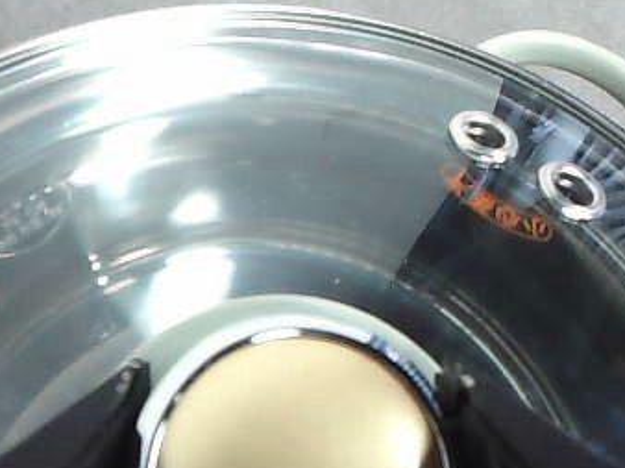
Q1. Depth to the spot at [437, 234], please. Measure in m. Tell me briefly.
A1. Measured from the camera, the spot at [437, 234] is 0.210m away.

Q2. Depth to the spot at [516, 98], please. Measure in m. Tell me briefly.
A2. Measured from the camera, the spot at [516, 98] is 0.207m away.

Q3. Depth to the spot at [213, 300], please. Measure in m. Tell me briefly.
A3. Measured from the camera, the spot at [213, 300] is 0.214m away.

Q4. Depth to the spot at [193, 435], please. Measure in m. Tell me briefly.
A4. Measured from the camera, the spot at [193, 435] is 0.103m away.

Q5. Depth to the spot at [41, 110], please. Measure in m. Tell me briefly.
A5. Measured from the camera, the spot at [41, 110] is 0.200m away.

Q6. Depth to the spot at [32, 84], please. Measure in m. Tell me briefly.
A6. Measured from the camera, the spot at [32, 84] is 0.200m away.

